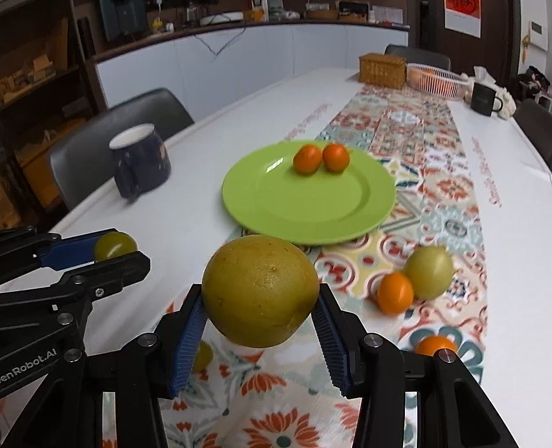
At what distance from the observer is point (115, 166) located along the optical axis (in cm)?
31.1

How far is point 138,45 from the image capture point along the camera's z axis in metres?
0.760

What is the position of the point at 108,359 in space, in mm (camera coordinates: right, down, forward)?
(-52, 43, 63)

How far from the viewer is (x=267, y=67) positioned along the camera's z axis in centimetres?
154.1

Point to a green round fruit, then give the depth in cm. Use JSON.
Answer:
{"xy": [429, 273], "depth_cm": 19.4}

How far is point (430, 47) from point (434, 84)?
1546 mm

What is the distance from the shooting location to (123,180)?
12.67 inches

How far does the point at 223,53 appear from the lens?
116.9cm

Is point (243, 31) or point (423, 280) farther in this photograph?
point (243, 31)

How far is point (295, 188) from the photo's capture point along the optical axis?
344mm

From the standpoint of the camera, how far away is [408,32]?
4.280 ft

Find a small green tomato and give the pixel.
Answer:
(202, 356)

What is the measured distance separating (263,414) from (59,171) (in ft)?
1.678

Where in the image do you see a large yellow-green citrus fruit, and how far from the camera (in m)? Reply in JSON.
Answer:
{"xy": [260, 289], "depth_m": 0.088}

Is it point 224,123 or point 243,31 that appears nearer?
point 224,123

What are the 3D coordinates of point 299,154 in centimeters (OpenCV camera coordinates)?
(3.2, -9.4, 34.7)

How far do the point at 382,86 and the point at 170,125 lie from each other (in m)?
0.698

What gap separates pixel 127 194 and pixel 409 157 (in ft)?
1.480

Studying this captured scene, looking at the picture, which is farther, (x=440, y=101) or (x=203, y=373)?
(x=440, y=101)

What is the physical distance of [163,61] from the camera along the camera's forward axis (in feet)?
2.947
